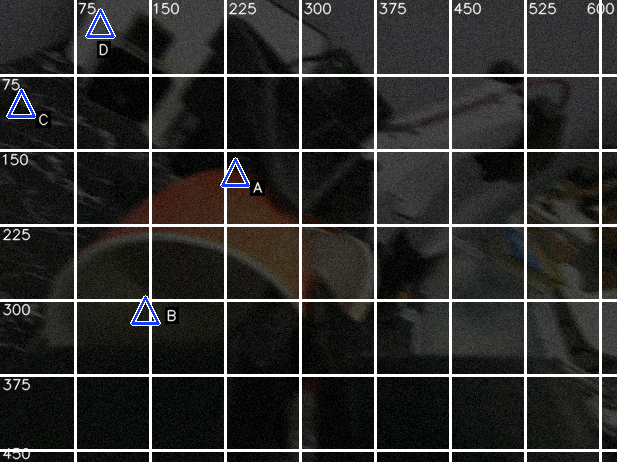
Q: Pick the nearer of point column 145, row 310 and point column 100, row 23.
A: Point column 145, row 310 is closer.
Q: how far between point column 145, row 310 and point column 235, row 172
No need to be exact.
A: That's roughly 7 cm.
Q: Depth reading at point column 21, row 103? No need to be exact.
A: Close to 61 cm.
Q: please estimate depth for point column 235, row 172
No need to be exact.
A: 16 cm, roughly.
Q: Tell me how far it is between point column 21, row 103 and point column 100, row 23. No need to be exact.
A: Roughly 21 cm.
